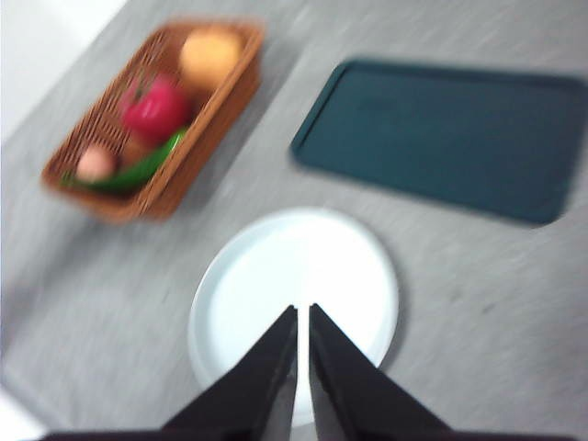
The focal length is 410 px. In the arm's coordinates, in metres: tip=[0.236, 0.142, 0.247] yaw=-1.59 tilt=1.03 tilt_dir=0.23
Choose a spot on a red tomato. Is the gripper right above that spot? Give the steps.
Red tomato: pixel (156, 109)
Where the gripper would land: (421, 430)
Offset right in the image ≈ -0.238 m
Offset up in the image ≈ 0.339 m
Image right, in the arm's axes = (cos(yaw), sin(yaw)) = (cos(-1.59), sin(-1.59)) = (-0.019, -1.000)
Image up, in the arm's axes = (-sin(yaw), cos(yaw)) = (1.000, -0.019)
Move = offset right * image right + offset up * image up = -0.238 * (-0.019, -1.000) + 0.339 * (1.000, -0.019) = (0.344, 0.232) m
Goal = tip + move = (0.236, 0.142) + (0.344, 0.232) = (0.580, 0.374) m
Length of the move = sqrt(0.344^2 + 0.232^2) = 0.415 m
Lined up (within 0.02 m)? 0.415 >= 0.02, so no
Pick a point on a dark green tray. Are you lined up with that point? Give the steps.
Dark green tray: pixel (489, 141)
Where the gripper would land: (421, 430)
Offset right in the image ≈ 0.101 m
Offset up in the image ≈ 0.233 m
Image right, in the arm's axes = (cos(yaw), sin(yaw)) = (cos(-1.59), sin(-1.59)) = (-0.019, -1.000)
Image up, in the arm's axes = (-sin(yaw), cos(yaw)) = (1.000, -0.019)
Move = offset right * image right + offset up * image up = 0.101 * (-0.019, -1.000) + 0.233 * (1.000, -0.019) = (0.231, -0.105) m
Goal = tip + move = (0.236, 0.142) + (0.231, -0.105) = (0.467, 0.037) m
Length of the move = sqrt(0.231^2 + (-0.105)^2) = 0.254 m
Lined up (within 0.02 m)? 0.254 >= 0.02, so no
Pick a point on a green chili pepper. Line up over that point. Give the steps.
Green chili pepper: pixel (135, 176)
Where the gripper would land: (421, 430)
Offset right in the image ≈ -0.273 m
Offset up in the image ≈ 0.271 m
Image right, in the arm's axes = (cos(yaw), sin(yaw)) = (cos(-1.59), sin(-1.59)) = (-0.019, -1.000)
Image up, in the arm's axes = (-sin(yaw), cos(yaw)) = (1.000, -0.019)
Move = offset right * image right + offset up * image up = -0.273 * (-0.019, -1.000) + 0.271 * (1.000, -0.019) = (0.276, 0.268) m
Goal = tip + move = (0.236, 0.142) + (0.276, 0.268) = (0.512, 0.410) m
Length of the move = sqrt(0.276^2 + 0.268^2) = 0.385 m
Lined up before the move (within 0.02 m)? 0.385 >= 0.02, so no
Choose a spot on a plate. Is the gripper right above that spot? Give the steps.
Plate: pixel (300, 257)
Where the gripper would land: (421, 430)
Offset right in the image ≈ -0.084 m
Offset up in the image ≈ 0.147 m
Image right, in the arm's axes = (cos(yaw), sin(yaw)) = (cos(-1.59), sin(-1.59)) = (-0.019, -1.000)
Image up, in the arm's axes = (-sin(yaw), cos(yaw)) = (1.000, -0.019)
Move = offset right * image right + offset up * image up = -0.084 * (-0.019, -1.000) + 0.147 * (1.000, -0.019) = (0.149, 0.081) m
Goal = tip + move = (0.236, 0.142) + (0.149, 0.081) = (0.385, 0.223) m
Length of the move = sqrt(0.149^2 + 0.081^2) = 0.170 m
Lined up (within 0.02 m)? 0.170 >= 0.02, so no
